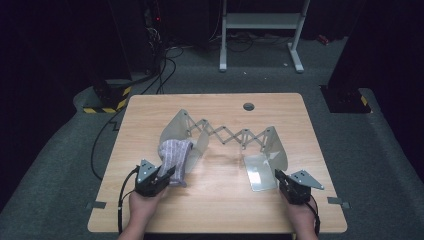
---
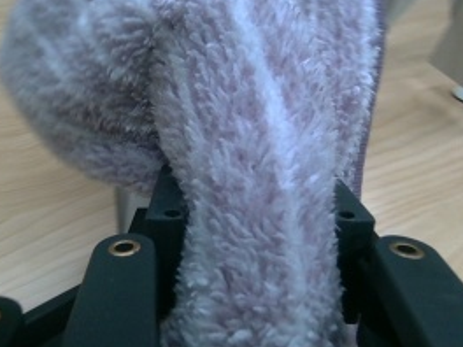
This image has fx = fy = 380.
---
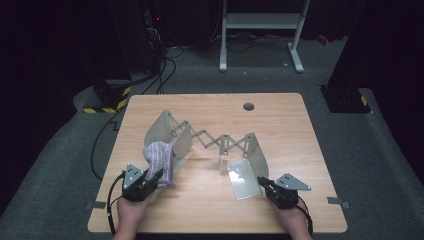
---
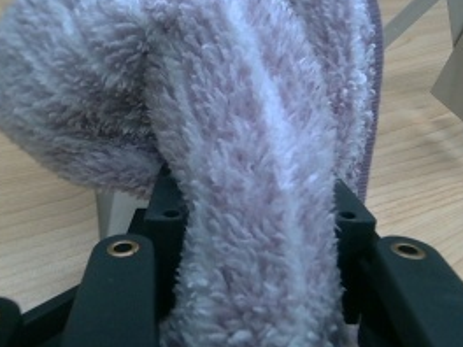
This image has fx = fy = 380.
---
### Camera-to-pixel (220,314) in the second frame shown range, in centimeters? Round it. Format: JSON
{"result_cm": 7}

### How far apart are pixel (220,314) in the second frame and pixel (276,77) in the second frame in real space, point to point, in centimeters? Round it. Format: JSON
{"result_cm": 5}

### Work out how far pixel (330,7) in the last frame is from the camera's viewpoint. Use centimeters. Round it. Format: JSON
{"result_cm": 9}

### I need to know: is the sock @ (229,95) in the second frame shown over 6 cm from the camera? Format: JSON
{"result": true}

